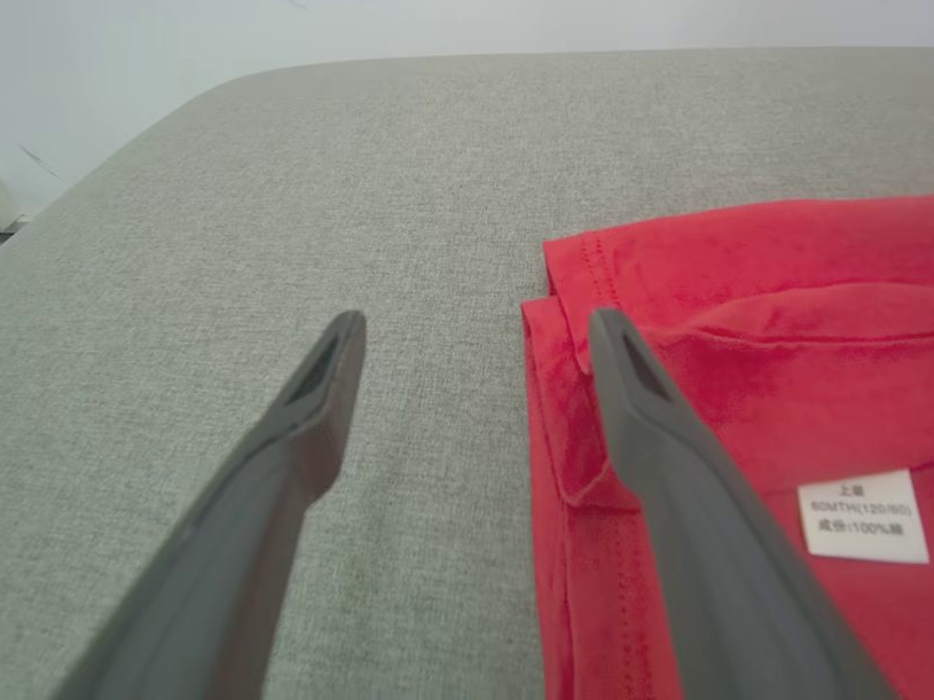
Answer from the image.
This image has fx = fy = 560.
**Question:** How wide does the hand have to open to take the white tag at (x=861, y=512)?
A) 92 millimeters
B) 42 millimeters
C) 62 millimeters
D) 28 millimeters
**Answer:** D)

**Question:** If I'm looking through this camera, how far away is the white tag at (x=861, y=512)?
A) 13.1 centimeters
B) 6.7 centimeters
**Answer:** A)

